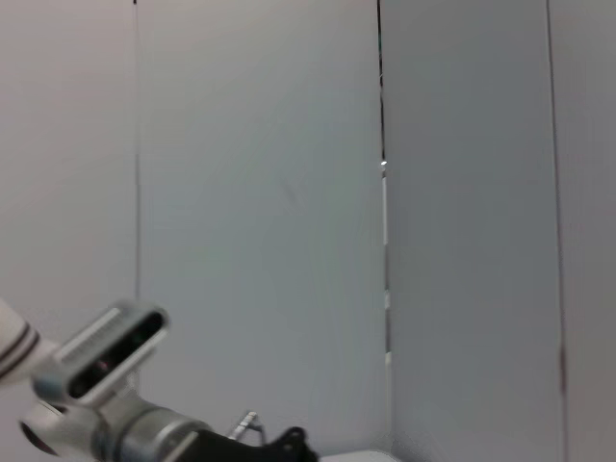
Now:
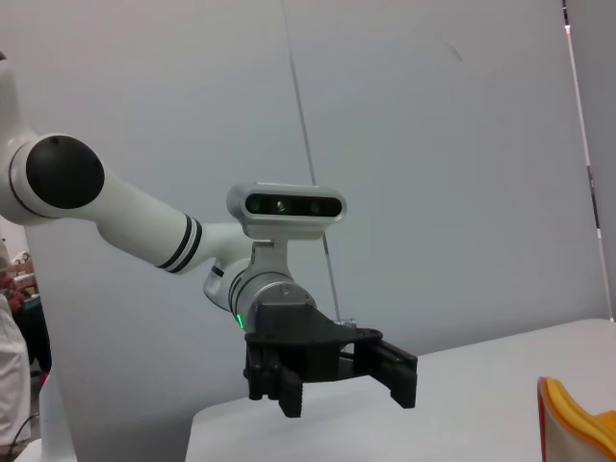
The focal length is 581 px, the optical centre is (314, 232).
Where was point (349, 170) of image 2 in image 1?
[175, 280]
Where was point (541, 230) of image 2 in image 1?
[342, 361]
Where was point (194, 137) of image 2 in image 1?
[17, 221]
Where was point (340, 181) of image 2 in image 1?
[164, 289]
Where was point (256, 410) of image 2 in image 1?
out of view
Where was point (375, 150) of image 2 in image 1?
[204, 265]
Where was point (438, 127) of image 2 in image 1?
[265, 253]
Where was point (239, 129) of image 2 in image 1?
[68, 222]
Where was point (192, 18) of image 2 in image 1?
[42, 108]
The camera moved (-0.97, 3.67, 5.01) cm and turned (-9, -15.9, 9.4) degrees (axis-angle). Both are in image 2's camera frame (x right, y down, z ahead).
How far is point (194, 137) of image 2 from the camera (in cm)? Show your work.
Same point in image 1: (17, 221)
Lens distortion: small
Without the rotation = (17, 221) rotated by (9, 15.9, -9.4) degrees = (192, 166)
Shift in y = 166 - 137 = 29 px
Pixels from centre = 166 - 232 = -66 px
Depth = (focal length · move down - pixels from centre · move ahead) / shift = (581 · 3.67 - (-66) · 5.01) / 29 = (2132.27 - (-330.66)) / 29 = 2462.93 / 29 = 84.9 cm
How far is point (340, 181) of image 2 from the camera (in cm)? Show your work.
Same point in image 1: (164, 289)
Lens distortion: small
Without the rotation = (164, 289) rotated by (9, 15.9, -9.4) degrees = (332, 207)
Shift in y = 207 - 181 = 26 px
Pixels from centre = 207 - 232 = -25 px
Depth = (focal length · move down - pixels from centre · move ahead) / shift = (581 · 3.67 - (-25) · 5.01) / 26 = (2132.27 - (-125.25)) / 26 = 2257.52 / 26 = 86.8 cm
